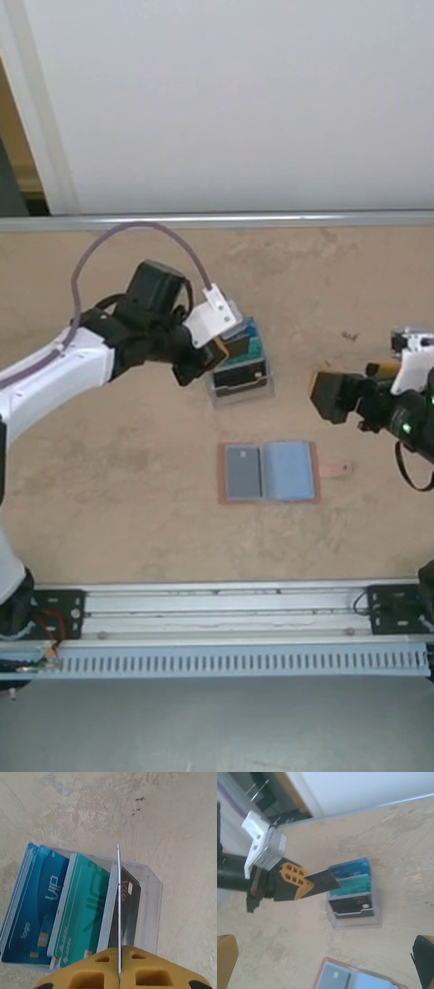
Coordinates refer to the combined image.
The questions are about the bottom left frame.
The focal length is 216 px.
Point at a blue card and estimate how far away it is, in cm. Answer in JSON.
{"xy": [33, 907], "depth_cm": 17.1}
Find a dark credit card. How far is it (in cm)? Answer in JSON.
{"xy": [129, 906], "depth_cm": 20.6}
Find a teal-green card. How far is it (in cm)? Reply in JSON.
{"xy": [84, 907], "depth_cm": 18.4}
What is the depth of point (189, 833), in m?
0.26
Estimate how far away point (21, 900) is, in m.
0.17
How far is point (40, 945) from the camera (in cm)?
17.3
